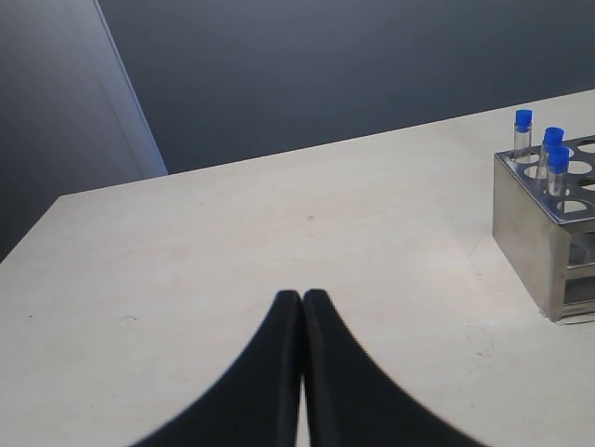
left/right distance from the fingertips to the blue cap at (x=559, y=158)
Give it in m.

right: 0.178

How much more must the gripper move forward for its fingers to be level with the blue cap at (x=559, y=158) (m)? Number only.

0.205

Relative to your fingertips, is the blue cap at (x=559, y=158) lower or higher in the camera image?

higher

